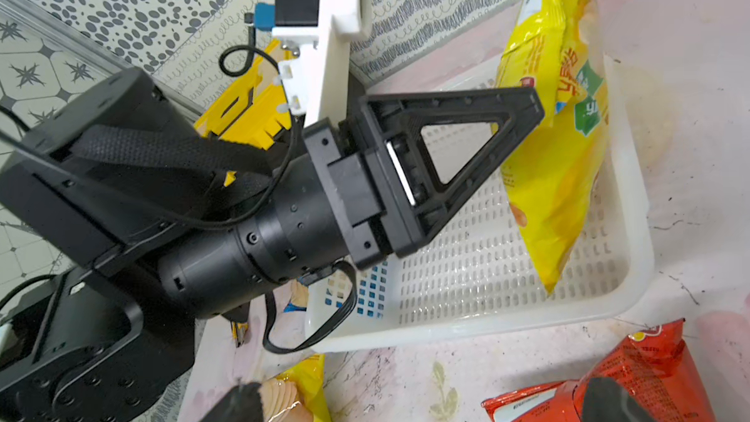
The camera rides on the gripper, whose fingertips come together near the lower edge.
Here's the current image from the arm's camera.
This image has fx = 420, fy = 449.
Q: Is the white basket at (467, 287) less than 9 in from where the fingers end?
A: no
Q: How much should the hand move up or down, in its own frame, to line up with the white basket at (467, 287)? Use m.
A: down by 0.239
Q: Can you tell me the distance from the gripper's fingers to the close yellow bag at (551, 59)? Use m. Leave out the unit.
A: 0.181
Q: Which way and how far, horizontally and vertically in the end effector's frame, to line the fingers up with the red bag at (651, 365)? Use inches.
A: right by 6.0, down by 5.9
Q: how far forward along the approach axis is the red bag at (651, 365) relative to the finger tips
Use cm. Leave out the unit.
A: 13.3
